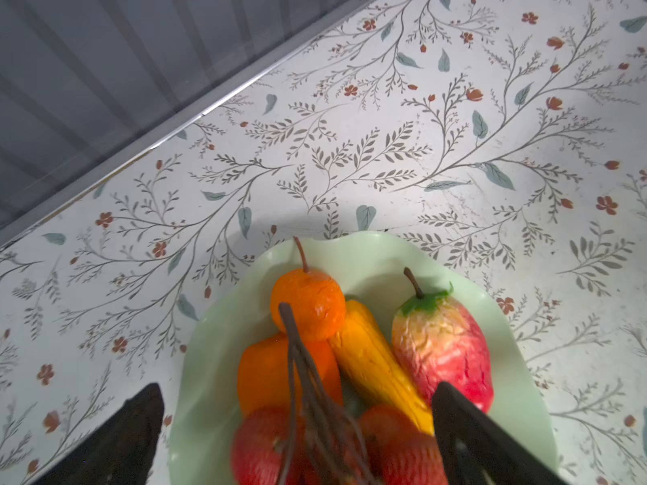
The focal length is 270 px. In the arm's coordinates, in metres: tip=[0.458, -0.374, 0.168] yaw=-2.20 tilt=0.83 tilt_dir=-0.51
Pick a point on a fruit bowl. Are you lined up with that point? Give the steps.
Fruit bowl: pixel (364, 260)
Where the gripper would land, going straight down: (304, 386)
Error right in the image ~ 0.041 m
Error up in the image ~ 0.073 m
Image right, in the arm's axes = (cos(yaw), sin(yaw)) = (cos(-2.20), sin(-2.20)) = (-0.589, -0.808)
Image up, in the arm's axes = (-sin(yaw), cos(yaw)) = (0.808, -0.589)
Move = error right * image right + error up * image up = 0.041 * (-0.589, -0.808) + 0.073 * (0.808, -0.589) = (0.035, -0.076) m
Goal = tip + move = (0.458, -0.374) + (0.035, -0.076) = (0.493, -0.450) m
Length of the move = sqrt(0.035**2 + (-0.076)**2) = 0.084 m
Lined up (within 0.02 m)? 0.084 >= 0.02, so no
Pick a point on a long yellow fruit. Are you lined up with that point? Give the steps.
Long yellow fruit: pixel (370, 366)
Where the gripper would land, going straight down: (304, 386)
Error right in the image ~ 0.039 m
Error up in the image ~ 0.005 m
Image right, in the arm's axes = (cos(yaw), sin(yaw)) = (cos(-2.20), sin(-2.20)) = (-0.589, -0.808)
Image up, in the arm's axes = (-sin(yaw), cos(yaw)) = (0.808, -0.589)
Move = error right * image right + error up * image up = 0.039 * (-0.589, -0.808) + 0.005 * (0.808, -0.589) = (-0.019, -0.034) m
Goal = tip + move = (0.458, -0.374) + (-0.019, -0.034) = (0.439, -0.408) m
Length of the move = sqrt((-0.019)**2 + (-0.034)**2) = 0.039 m
Lined up (within 0.02 m)? 0.039 >= 0.02, so no
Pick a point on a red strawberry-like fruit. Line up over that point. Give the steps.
Red strawberry-like fruit: pixel (440, 346)
Where the gripper would land, going straight down: (304, 386)
Error right in the image ~ 0.074 m
Error up in the image ~ 0.017 m
Image right, in the arm's axes = (cos(yaw), sin(yaw)) = (cos(-2.20), sin(-2.20)) = (-0.589, -0.808)
Image up, in the arm's axes = (-sin(yaw), cos(yaw)) = (0.808, -0.589)
Move = error right * image right + error up * image up = 0.074 * (-0.589, -0.808) + 0.017 * (0.808, -0.589) = (-0.030, -0.070) m
Goal = tip + move = (0.458, -0.374) + (-0.030, -0.070) = (0.428, -0.444) m
Length of the move = sqrt((-0.030)**2 + (-0.070)**2) = 0.076 m
Lined up before the move (within 0.02 m)? 0.076 >= 0.02, so no
